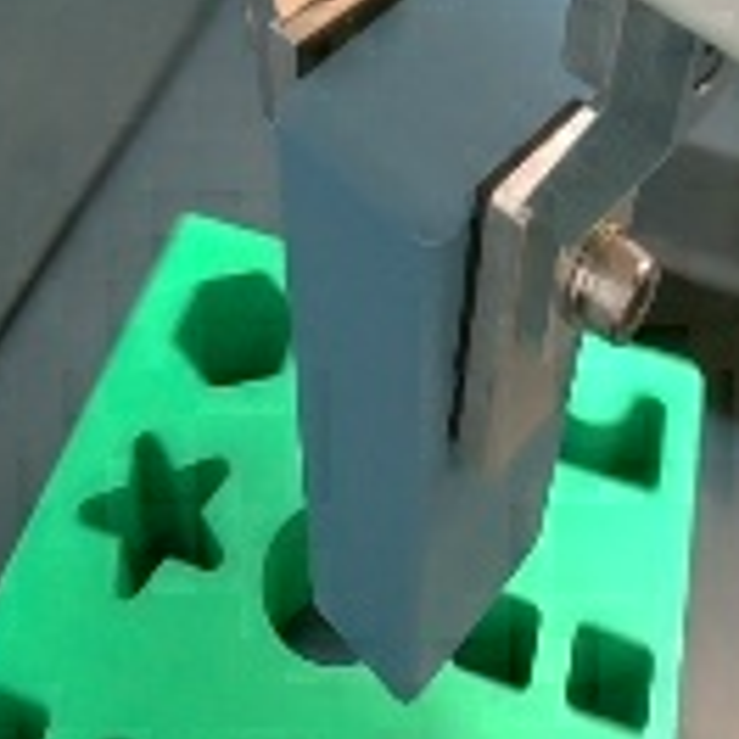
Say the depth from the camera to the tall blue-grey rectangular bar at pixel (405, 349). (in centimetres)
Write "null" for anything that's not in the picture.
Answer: The tall blue-grey rectangular bar at pixel (405, 349) has a depth from the camera of 12.8 cm.
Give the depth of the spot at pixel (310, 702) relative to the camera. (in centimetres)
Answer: The distance between the lens and the spot at pixel (310, 702) is 27.9 cm.
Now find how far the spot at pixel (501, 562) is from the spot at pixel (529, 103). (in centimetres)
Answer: The distance from the spot at pixel (529, 103) to the spot at pixel (501, 562) is 8.1 cm.
